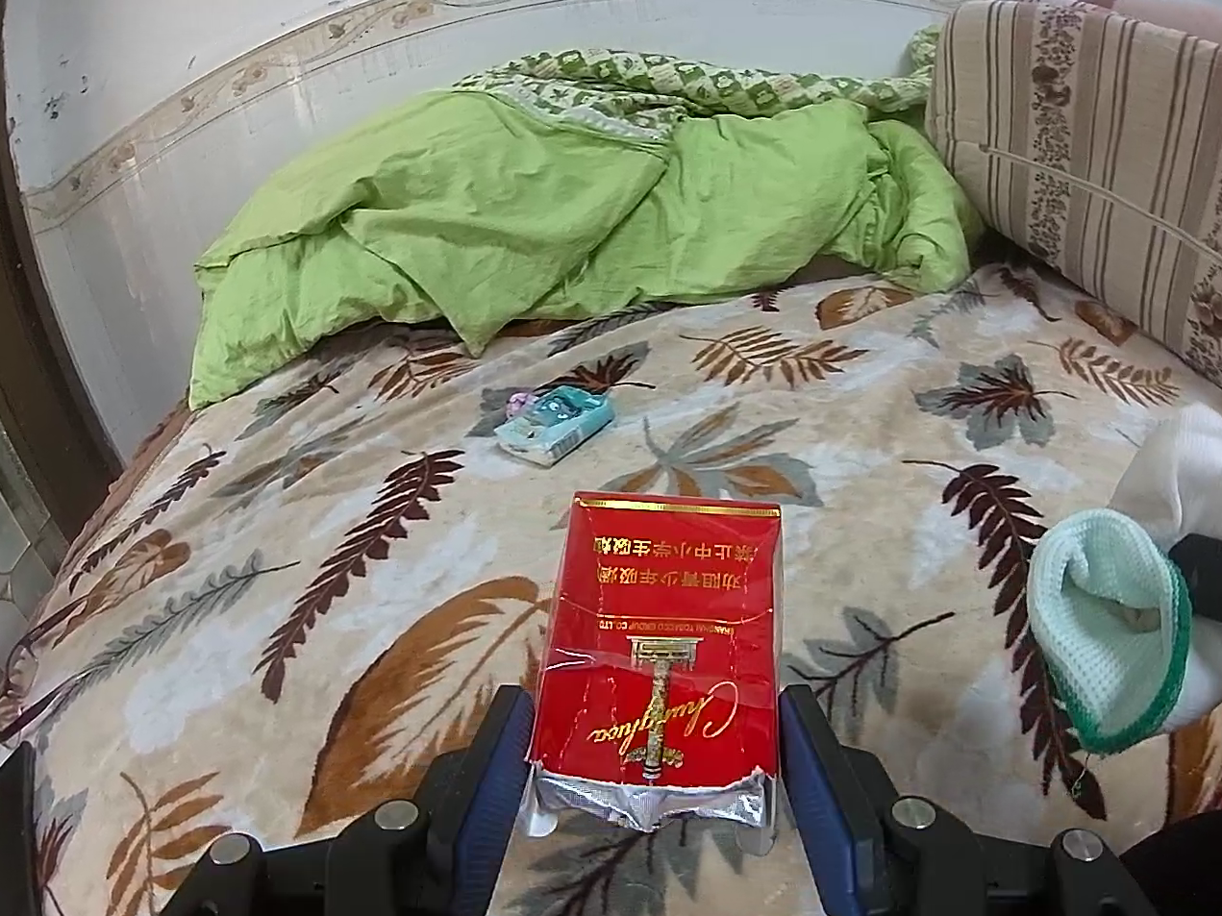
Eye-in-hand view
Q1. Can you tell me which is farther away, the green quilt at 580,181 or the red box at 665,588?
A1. The green quilt

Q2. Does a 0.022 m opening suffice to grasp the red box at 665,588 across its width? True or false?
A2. False

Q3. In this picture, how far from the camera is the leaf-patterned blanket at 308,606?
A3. 30.9 cm

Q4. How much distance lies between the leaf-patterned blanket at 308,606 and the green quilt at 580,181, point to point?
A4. 56.1 cm

